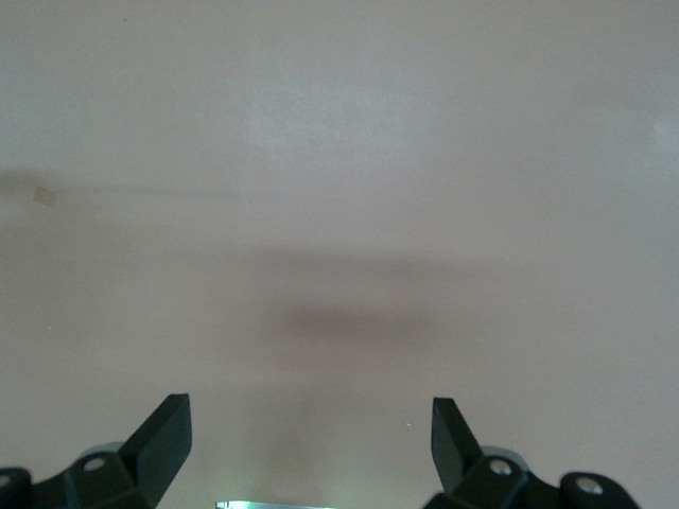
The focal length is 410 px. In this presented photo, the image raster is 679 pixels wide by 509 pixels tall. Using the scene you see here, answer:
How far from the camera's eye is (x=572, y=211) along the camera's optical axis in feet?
1.880

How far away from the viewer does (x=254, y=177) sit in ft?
1.851

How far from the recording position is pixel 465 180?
0.565 meters

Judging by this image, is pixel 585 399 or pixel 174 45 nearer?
pixel 174 45

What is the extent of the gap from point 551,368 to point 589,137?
33.9cm

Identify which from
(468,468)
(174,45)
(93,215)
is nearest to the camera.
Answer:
(468,468)

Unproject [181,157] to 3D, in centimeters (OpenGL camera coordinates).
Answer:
(-21.9, 13.5, -56.0)

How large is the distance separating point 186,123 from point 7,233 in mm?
305

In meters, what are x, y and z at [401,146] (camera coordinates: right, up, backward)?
(0.081, 0.148, -0.557)

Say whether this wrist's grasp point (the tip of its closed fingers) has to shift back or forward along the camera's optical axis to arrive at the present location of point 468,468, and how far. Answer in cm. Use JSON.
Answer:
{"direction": "back", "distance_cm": 5.1}

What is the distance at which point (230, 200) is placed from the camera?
570mm

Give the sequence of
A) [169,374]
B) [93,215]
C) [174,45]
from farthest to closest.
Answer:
[169,374] → [93,215] → [174,45]

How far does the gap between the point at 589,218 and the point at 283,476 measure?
0.605 metres

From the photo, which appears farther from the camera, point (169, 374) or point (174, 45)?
point (169, 374)

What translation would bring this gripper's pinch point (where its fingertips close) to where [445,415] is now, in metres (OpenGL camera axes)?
(0.044, 0.008, 0.031)

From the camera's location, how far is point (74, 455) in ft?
2.121

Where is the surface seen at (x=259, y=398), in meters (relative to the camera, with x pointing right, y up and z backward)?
(-0.127, -0.217, -0.626)

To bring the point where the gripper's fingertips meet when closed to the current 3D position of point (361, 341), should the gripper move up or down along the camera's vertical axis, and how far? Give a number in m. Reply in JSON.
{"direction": "down", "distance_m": 0.068}

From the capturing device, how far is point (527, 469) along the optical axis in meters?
0.649

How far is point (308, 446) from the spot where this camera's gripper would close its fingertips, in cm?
53.7

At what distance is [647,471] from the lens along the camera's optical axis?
65.0cm

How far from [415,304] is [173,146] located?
404 millimetres

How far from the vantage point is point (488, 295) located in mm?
596

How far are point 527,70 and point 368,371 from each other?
0.474 metres

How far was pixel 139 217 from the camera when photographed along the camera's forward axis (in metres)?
0.575

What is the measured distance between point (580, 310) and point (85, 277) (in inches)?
28.59

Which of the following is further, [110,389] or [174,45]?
[110,389]
